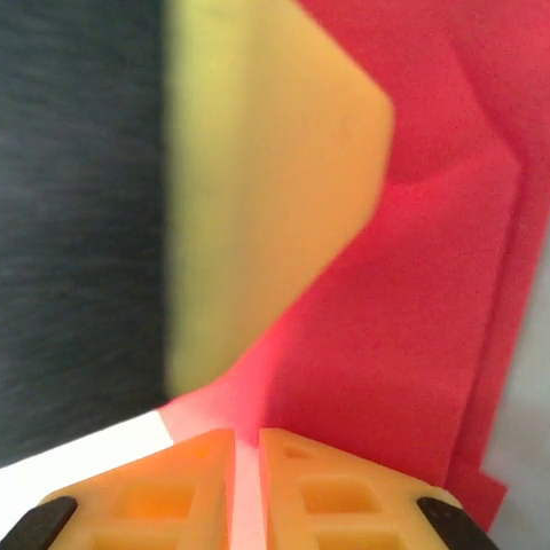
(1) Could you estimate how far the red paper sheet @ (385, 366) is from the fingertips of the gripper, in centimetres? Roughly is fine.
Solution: 3 cm
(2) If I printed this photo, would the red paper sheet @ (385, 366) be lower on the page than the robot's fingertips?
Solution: no
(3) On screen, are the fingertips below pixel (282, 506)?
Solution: no
